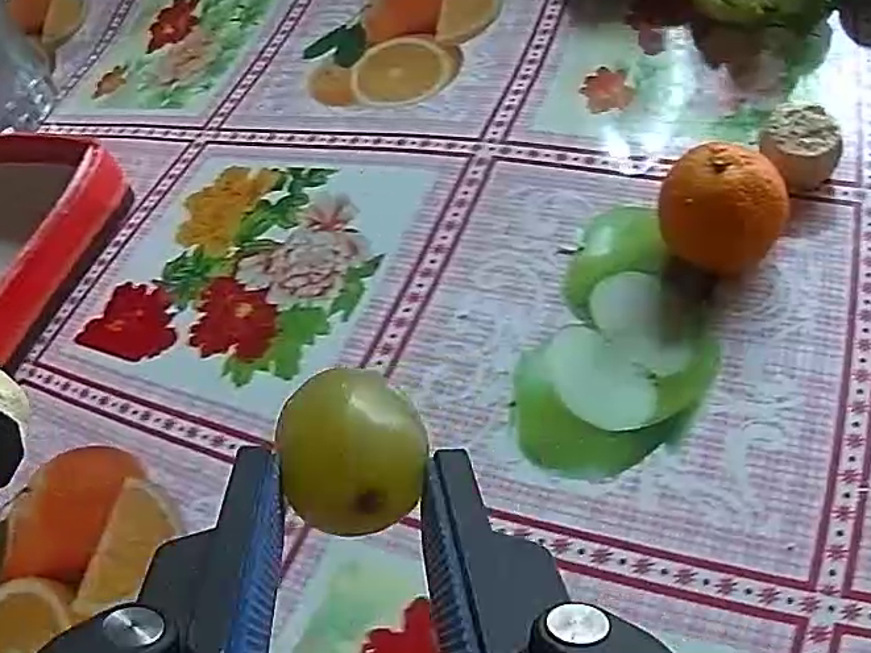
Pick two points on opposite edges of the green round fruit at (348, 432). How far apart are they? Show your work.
Physical size ≈ 2.7 cm
Opposite edges: (336, 367), (367, 533)
Apparent size = √((367 - 336)² + (533 - 367)²) = 169 px
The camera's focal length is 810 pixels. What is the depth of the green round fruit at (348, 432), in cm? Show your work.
Depth = focal length · physical size / apparent size = 810 · 2.7 / 169 = 12.9 cm
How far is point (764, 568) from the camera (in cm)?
14.5
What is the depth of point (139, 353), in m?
0.249
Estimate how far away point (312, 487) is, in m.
0.121
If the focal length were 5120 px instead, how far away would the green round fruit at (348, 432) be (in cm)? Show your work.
Depth = focal length · physical size / apparent size = 5120 · 2.7 / 169 = 81.8 cm
